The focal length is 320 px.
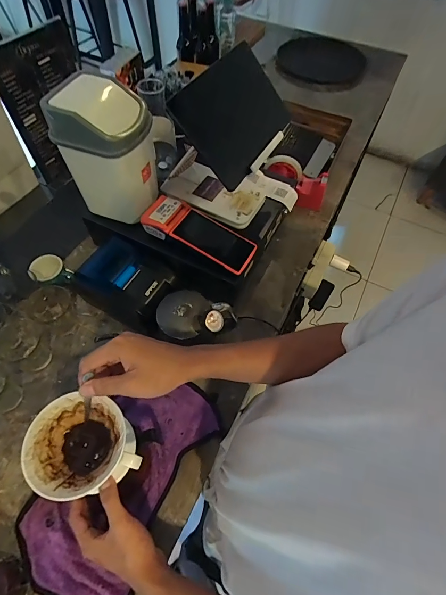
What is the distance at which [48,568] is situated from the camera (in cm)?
44.5

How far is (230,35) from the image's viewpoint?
3.415 feet

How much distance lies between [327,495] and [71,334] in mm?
558

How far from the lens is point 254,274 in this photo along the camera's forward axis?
71.4 cm

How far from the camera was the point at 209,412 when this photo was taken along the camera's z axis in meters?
0.556

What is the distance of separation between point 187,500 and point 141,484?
7.6 cm

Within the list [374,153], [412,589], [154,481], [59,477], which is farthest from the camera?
[374,153]

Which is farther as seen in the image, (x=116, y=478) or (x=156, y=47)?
(x=156, y=47)

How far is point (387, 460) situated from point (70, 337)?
594 mm

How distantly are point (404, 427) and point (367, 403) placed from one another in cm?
3.5

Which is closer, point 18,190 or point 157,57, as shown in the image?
point 18,190

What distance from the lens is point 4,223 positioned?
784 mm

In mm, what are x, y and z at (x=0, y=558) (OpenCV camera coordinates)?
(-317, 372, 456)

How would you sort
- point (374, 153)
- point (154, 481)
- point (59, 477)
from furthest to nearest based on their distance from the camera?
point (374, 153), point (154, 481), point (59, 477)

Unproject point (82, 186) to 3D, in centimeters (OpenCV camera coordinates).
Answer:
(-26.4, -20.9, 60.0)

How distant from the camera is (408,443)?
19.7cm

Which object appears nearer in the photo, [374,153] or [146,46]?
[146,46]

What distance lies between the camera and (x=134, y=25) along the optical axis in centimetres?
202.7

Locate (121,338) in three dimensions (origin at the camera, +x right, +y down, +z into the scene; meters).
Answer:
(-0.117, 0.047, 0.365)

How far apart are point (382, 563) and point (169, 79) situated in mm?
857

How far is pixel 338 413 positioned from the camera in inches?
10.24

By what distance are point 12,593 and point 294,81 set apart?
1.456m

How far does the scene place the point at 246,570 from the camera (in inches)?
12.88
